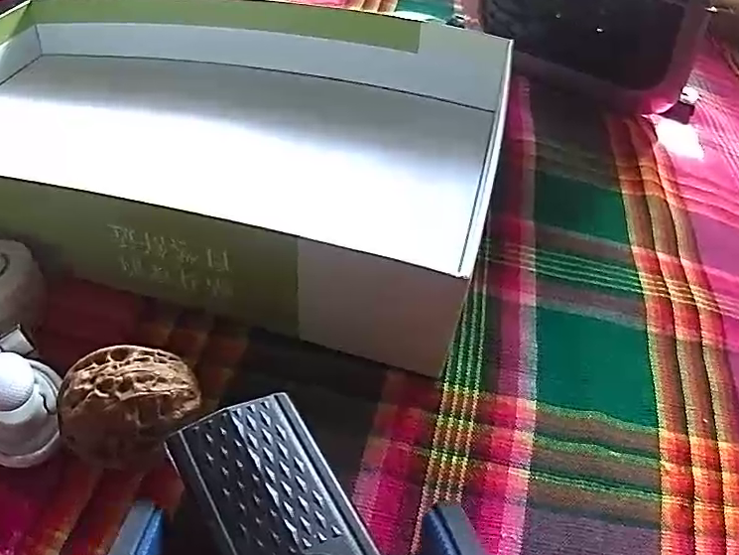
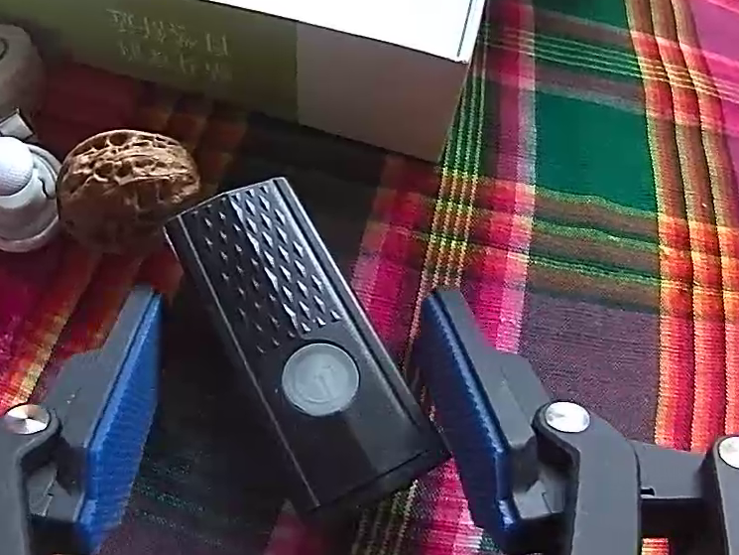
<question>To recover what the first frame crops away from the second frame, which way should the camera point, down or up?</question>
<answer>down</answer>
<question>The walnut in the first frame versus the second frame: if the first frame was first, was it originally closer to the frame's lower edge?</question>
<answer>yes</answer>
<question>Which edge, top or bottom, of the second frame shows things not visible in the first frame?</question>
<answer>bottom</answer>
